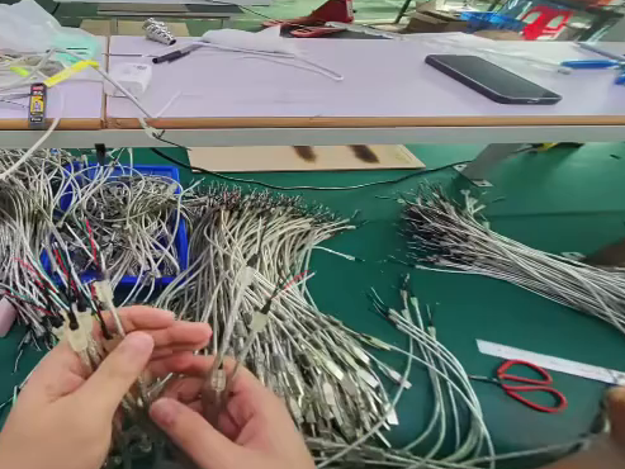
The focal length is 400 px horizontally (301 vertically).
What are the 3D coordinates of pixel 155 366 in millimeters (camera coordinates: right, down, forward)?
(-105, 119, 277)

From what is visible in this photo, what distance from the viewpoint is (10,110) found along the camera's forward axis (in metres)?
0.279

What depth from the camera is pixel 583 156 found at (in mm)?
1651

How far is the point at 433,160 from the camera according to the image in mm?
1249

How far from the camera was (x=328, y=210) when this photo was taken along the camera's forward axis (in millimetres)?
965

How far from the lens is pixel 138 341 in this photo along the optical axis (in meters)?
0.234

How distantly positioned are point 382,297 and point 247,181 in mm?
400

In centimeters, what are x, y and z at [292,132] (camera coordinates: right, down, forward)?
(-1.7, -14.0, 41.6)

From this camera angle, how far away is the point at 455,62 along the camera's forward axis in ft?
1.966

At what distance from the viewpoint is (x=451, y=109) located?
0.492 metres

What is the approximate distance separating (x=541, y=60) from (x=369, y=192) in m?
0.477

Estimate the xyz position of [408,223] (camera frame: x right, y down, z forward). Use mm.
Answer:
(192, -43, 1005)

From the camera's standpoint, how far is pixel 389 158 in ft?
3.996

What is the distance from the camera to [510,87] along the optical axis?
56.4cm
